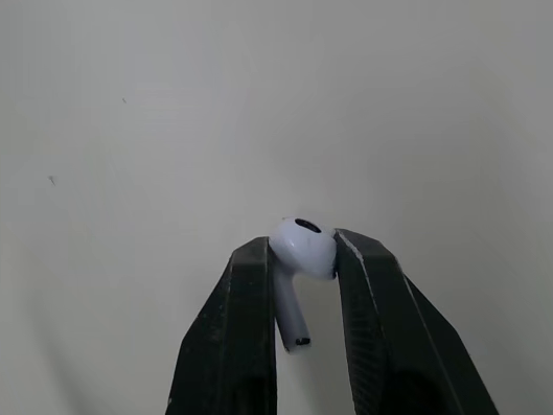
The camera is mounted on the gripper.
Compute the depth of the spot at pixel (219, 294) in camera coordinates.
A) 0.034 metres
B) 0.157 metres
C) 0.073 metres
C
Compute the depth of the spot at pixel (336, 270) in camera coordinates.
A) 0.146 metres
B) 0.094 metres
B
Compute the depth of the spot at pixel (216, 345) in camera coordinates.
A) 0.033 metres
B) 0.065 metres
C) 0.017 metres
B
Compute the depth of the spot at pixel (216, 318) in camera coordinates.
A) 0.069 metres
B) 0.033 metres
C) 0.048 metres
A
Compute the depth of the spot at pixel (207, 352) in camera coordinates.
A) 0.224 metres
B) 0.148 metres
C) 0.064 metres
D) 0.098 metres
C
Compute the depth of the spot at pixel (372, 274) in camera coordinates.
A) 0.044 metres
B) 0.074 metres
B
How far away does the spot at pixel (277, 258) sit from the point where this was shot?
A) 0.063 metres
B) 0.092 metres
B
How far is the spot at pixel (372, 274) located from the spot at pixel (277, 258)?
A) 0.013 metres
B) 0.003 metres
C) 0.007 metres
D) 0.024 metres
D
